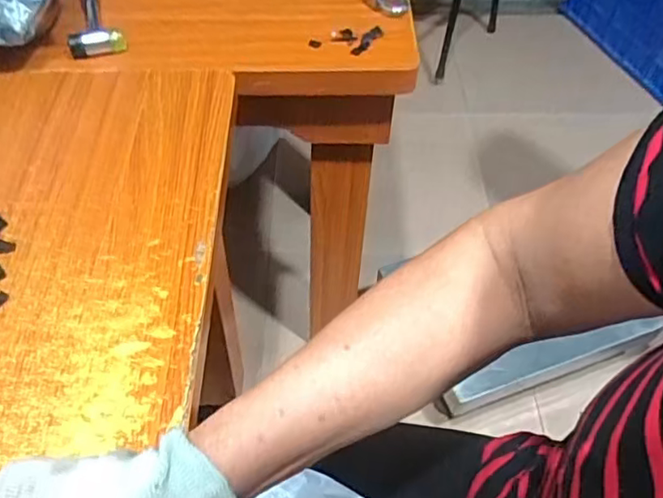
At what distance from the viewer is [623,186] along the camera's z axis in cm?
26.6

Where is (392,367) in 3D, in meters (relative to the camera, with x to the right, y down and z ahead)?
(0.032, 0.062, 0.309)

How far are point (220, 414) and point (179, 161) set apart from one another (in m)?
0.340

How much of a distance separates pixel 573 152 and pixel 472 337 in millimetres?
1448

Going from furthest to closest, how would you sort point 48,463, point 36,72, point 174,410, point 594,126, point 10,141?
point 594,126
point 36,72
point 10,141
point 174,410
point 48,463

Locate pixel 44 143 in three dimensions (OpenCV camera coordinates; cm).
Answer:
(-27.9, -10.2, 57.9)

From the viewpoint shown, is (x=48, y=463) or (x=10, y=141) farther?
(x=10, y=141)

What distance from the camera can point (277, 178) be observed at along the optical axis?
1389 millimetres

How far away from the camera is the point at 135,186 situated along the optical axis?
544 mm

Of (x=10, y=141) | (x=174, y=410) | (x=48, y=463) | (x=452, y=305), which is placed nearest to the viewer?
(x=48, y=463)

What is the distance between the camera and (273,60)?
685 millimetres

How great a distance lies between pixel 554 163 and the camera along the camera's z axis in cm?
163.0

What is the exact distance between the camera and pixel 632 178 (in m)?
0.265

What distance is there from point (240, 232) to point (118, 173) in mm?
797

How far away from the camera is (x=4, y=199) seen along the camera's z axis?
0.526 meters

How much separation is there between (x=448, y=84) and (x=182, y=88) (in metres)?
1.174

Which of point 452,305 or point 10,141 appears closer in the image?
point 452,305

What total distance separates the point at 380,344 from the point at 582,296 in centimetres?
10.2

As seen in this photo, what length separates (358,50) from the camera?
0.700 meters

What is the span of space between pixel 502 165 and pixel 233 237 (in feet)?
2.445

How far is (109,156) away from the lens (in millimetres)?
568

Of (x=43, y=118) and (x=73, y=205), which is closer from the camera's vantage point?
(x=73, y=205)

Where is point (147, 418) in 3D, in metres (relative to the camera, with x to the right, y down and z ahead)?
(-0.127, 0.116, 0.393)
